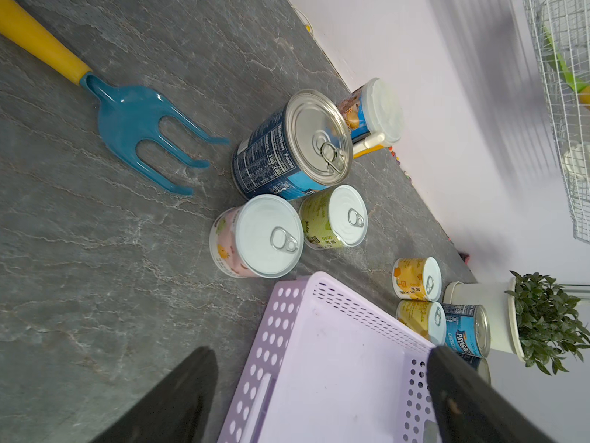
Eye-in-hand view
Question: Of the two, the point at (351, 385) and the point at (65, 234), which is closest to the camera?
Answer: the point at (65, 234)

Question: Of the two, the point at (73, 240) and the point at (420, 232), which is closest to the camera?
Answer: the point at (73, 240)

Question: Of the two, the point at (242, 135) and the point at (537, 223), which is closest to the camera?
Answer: the point at (242, 135)

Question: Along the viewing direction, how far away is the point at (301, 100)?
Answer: 22 centimetres

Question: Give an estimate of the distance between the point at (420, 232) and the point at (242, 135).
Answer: 46 centimetres

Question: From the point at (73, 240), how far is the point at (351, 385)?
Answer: 35 centimetres

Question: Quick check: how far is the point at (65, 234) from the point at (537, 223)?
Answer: 84 centimetres

